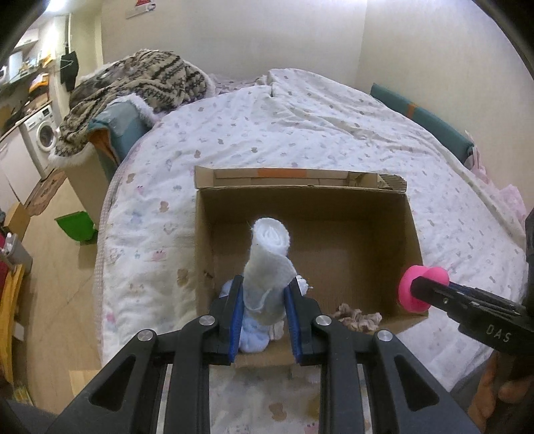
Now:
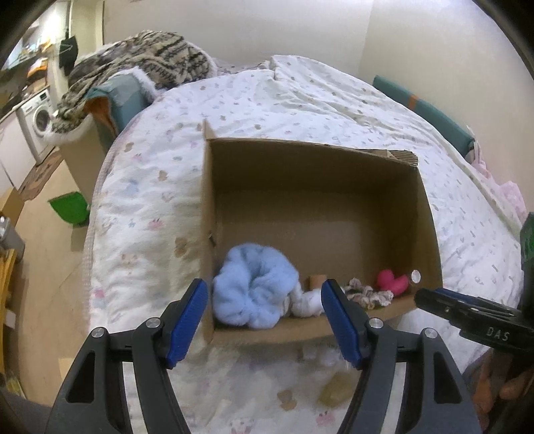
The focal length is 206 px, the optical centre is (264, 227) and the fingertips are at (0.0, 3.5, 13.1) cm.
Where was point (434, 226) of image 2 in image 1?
[422, 248]
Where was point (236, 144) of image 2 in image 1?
[223, 190]
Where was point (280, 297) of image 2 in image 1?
[268, 326]
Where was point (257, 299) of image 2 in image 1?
[247, 327]
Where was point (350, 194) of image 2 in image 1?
[341, 221]
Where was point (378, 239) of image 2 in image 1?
[368, 264]
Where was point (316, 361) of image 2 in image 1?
[304, 379]
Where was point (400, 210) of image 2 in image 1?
[389, 235]
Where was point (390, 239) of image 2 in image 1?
[380, 263]
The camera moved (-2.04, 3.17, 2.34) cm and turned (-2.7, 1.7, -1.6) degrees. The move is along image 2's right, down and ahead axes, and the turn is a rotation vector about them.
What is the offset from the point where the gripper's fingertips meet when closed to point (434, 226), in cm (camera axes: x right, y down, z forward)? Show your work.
In image 1: (422, 248)
Lens distortion: too large to triangulate
Estimated depth ≈ 20.5 cm
Right of the camera ≈ 22.6 cm
Down from the camera ≈ -0.1 cm
Offset = (right, down, depth) − fingertips = (22.6, -0.1, 20.5) − (0.0, 3.5, 13.1) = (22.6, -3.6, 7.4) cm
Between the fingers? no
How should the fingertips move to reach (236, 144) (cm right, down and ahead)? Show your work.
In image 1: (223, 190)
Lens distortion: too large to triangulate
Estimated depth ≈ 19.2 cm
Right of the camera ≈ -2.8 cm
Down from the camera ≈ -8.3 cm
Offset = (right, down, depth) − fingertips = (-2.8, -8.3, 19.2) − (0.0, 3.5, 13.1) = (-2.8, -11.8, 6.1) cm
Between the fingers? no
